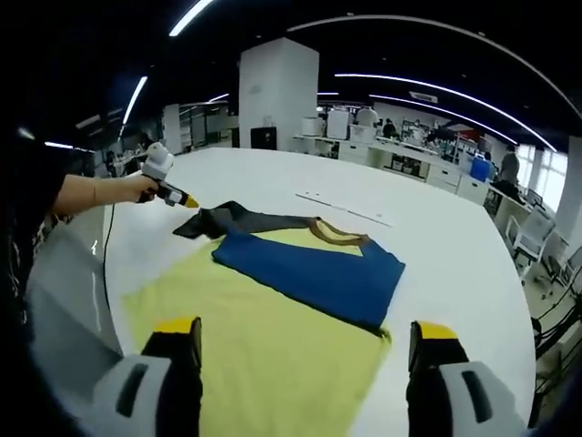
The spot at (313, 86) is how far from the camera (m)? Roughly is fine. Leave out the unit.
2.7
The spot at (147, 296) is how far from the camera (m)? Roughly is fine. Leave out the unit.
0.2
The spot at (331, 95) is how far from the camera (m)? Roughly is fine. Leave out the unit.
5.4
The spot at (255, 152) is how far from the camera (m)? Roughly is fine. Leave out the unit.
1.3
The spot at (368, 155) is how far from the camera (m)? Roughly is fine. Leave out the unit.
2.1
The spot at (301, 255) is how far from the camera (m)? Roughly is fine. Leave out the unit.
0.3
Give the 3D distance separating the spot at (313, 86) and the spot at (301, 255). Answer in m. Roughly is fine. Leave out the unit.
3.6
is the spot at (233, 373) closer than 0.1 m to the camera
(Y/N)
N.
